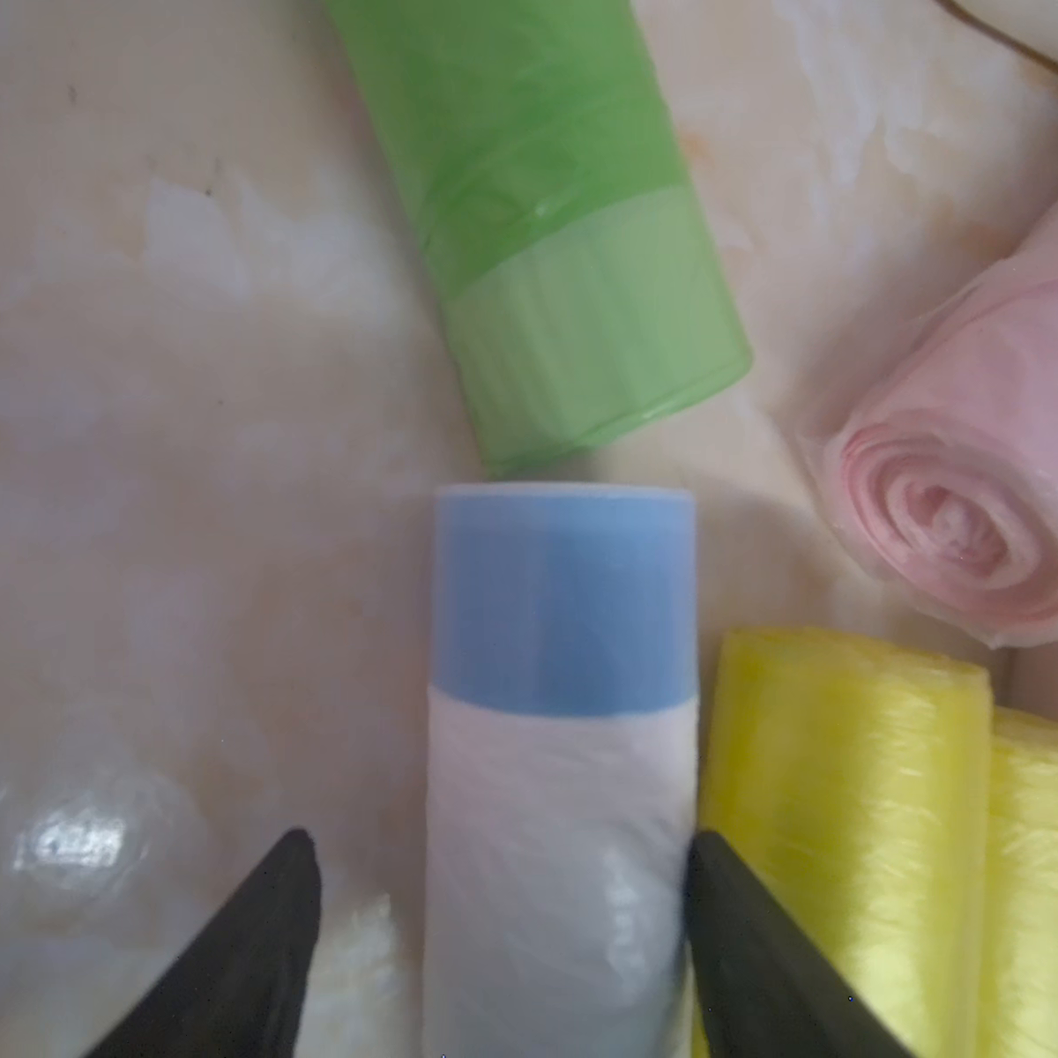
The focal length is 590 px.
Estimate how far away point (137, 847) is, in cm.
10.0
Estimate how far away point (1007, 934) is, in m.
0.11
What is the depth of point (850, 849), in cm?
9.4
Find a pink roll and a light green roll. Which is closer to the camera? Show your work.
Pink roll: pixel (1014, 465), depth ≈ 10.3 cm
Light green roll: pixel (520, 119), depth ≈ 7.8 cm
Comparison: 7.8 < 10.3
Closer to the camera: light green roll
